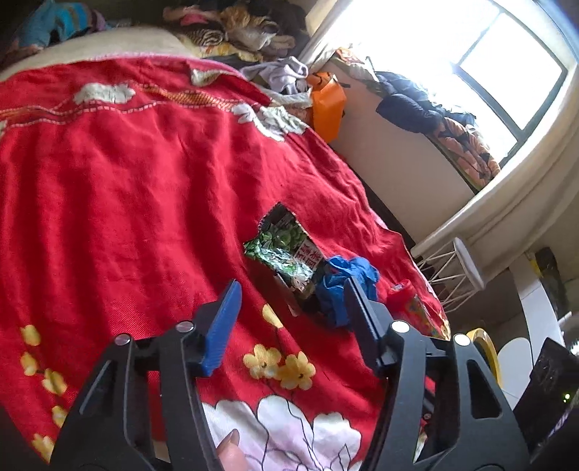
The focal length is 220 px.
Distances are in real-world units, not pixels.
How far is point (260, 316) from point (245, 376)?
4.0cm

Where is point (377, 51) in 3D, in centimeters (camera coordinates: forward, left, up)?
(137.0, -77.5, 157.5)

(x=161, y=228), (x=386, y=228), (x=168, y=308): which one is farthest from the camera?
(x=386, y=228)

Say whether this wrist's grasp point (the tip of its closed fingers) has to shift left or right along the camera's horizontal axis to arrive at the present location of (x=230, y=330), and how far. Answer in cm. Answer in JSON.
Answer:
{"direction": "left", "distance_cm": 2.7}

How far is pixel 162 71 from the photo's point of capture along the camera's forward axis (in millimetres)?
298

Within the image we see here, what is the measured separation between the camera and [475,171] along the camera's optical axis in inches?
37.26

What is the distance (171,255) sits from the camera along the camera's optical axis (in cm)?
12.5

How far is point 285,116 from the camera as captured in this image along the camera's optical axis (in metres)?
0.379

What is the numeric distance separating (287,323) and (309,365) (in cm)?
3.3

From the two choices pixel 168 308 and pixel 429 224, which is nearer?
pixel 168 308

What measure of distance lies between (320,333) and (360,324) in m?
0.076

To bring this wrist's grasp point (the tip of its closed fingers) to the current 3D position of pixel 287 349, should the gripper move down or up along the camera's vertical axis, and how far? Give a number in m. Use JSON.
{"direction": "down", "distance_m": 0.040}

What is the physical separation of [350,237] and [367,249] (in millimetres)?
29

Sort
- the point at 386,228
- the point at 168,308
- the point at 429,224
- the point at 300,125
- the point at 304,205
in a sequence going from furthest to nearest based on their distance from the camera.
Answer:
the point at 429,224, the point at 300,125, the point at 386,228, the point at 304,205, the point at 168,308

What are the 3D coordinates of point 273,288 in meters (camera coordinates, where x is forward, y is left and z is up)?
(0.149, 0.011, -0.039)

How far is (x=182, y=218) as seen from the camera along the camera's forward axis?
0.149m

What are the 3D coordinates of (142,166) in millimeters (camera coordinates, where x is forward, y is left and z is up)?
(150, 121, 53)

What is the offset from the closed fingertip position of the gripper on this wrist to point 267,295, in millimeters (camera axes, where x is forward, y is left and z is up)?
(14, 15, -9)

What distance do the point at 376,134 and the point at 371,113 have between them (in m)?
0.155

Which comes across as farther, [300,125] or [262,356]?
[300,125]

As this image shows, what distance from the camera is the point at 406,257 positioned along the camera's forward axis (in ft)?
0.946

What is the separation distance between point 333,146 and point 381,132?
39.0cm

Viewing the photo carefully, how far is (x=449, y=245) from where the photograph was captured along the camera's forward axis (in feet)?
3.207

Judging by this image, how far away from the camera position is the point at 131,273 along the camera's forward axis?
0.102m

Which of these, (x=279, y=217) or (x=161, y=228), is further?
(x=279, y=217)

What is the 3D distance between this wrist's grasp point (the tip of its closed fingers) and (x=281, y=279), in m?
0.021

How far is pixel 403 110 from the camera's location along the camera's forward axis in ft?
3.582
